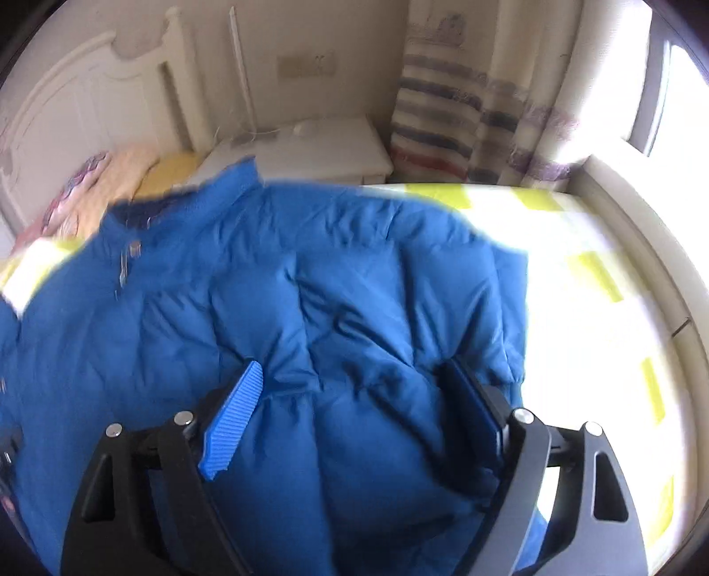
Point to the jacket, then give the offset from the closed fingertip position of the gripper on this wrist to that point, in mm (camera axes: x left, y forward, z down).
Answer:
(265,288), offset (45, 1, -38)

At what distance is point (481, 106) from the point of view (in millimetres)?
381

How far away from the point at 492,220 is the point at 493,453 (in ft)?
0.632

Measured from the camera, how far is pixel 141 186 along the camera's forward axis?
0.627 meters

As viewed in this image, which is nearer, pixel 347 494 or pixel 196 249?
pixel 347 494

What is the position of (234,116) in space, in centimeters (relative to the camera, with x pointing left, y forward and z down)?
(40.2, 71.6, -58.2)

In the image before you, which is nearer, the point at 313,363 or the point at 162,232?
the point at 313,363

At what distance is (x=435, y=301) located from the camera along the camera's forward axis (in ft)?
0.410

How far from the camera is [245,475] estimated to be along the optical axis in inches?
3.12

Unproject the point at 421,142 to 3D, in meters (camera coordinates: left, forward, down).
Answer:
(-0.157, 0.564, -0.350)

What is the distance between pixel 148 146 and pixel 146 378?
1040mm

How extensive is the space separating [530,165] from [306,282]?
0.925ft

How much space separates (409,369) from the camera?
0.353ft

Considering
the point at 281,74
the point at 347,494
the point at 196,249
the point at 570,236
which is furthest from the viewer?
the point at 281,74

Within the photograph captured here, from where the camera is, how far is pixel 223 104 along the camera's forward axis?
0.674m

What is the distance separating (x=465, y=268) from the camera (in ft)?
0.436

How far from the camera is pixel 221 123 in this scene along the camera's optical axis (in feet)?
2.373

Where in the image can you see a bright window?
(678, 89)

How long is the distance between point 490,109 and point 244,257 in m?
0.464
